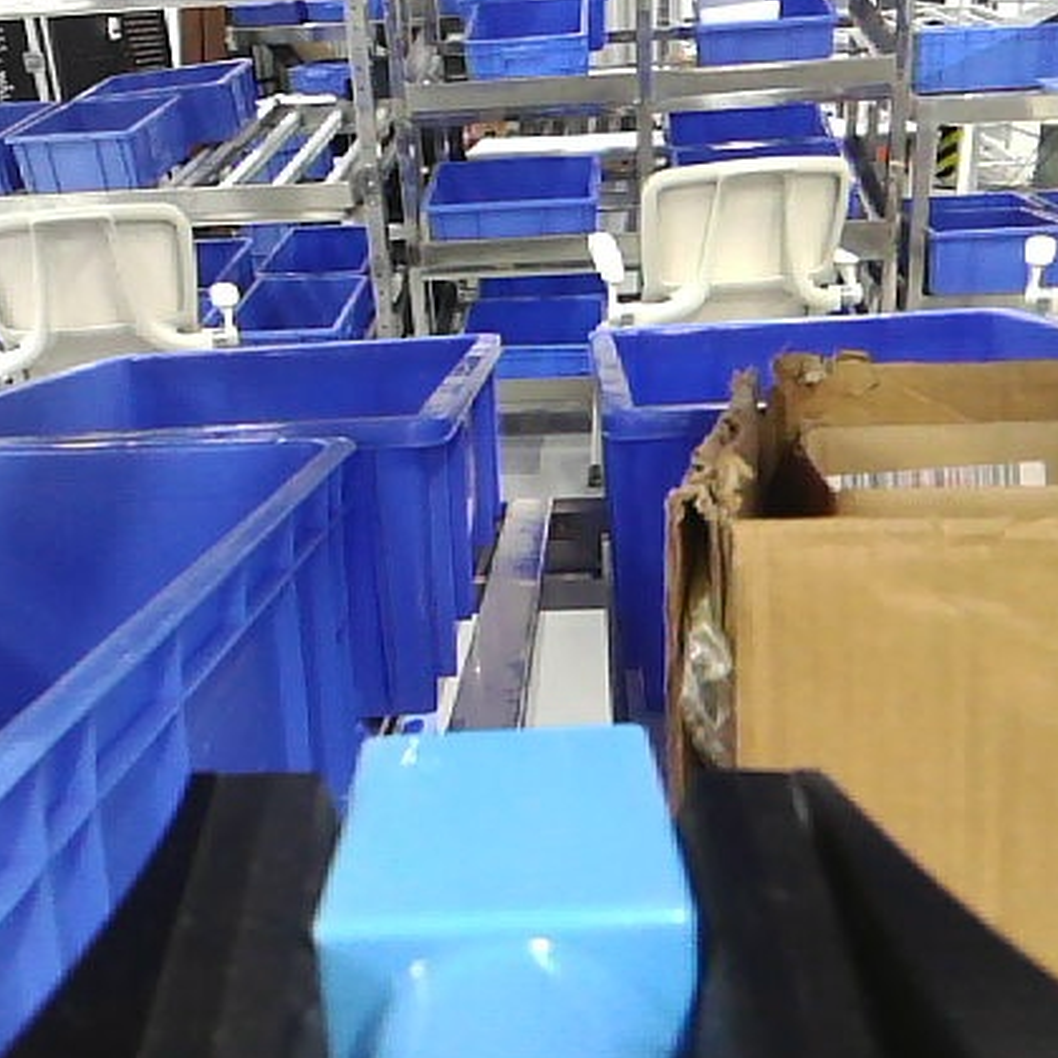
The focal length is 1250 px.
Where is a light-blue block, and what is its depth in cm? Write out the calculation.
Pixel: (508, 917)
Endpoints: (319, 949), (695, 949)
Apparent span = 695 - 319 = 376 px
True span ~ 2.7 cm
Depth = focal length * true span / apparent span = 1250 * 2.7 / 376 = 9.0 cm
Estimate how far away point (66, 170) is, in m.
2.916
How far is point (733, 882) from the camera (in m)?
0.096
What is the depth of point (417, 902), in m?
0.093
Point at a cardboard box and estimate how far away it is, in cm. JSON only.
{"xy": [1051, 680], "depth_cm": 31.5}
